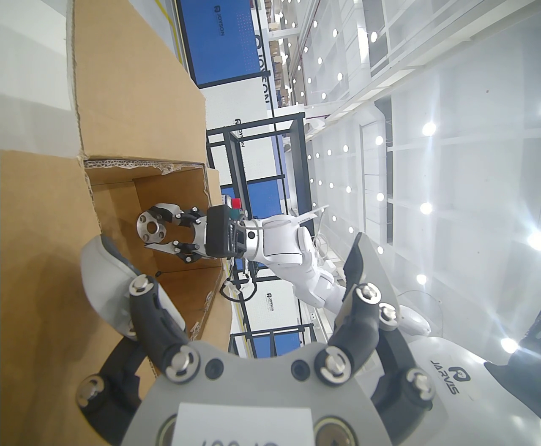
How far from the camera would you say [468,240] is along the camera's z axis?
3.571 m

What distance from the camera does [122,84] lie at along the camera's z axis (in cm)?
14.4

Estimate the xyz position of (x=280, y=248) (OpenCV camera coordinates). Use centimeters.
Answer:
(4.1, 3.9, 37.5)

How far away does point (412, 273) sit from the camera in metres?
4.663

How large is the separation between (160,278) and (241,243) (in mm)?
246

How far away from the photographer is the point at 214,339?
31.9 centimetres

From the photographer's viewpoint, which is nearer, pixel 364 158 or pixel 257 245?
pixel 257 245

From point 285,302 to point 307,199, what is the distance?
277.1 cm

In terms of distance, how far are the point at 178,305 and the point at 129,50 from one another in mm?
339

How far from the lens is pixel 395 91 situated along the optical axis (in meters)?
4.247

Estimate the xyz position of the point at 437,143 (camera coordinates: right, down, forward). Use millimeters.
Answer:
(3493, -1633, 3745)

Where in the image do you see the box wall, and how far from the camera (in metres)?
(45, 253), 0.095 metres

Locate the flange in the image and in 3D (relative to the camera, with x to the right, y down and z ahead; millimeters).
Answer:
[151, 226], at (-177, -1, 330)

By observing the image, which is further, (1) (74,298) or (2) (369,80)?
(2) (369,80)

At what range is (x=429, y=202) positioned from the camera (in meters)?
4.093

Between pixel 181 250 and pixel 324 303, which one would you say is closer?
pixel 181 250

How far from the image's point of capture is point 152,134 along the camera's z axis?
19.2 centimetres

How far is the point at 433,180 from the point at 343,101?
113.38 inches

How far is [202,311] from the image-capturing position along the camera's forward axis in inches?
12.53
